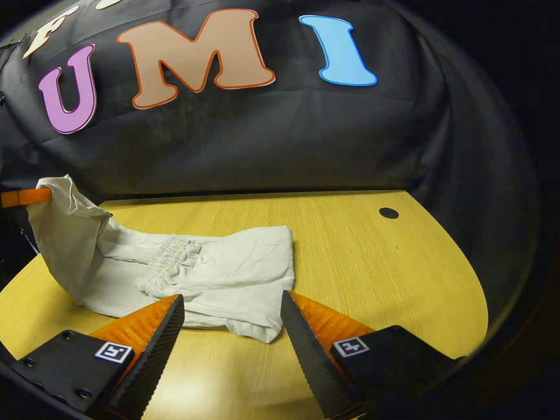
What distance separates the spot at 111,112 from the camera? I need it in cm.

36.5 centimetres

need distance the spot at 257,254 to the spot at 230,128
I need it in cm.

35.7 centimetres

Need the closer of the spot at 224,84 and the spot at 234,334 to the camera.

the spot at 234,334

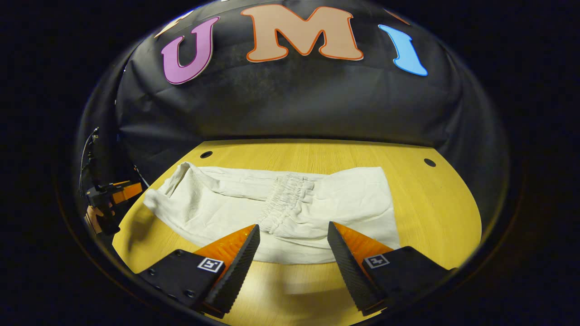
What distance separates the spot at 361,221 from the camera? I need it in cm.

19.9 centimetres

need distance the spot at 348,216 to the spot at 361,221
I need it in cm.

2.6 centimetres

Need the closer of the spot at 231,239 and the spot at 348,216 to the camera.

the spot at 231,239

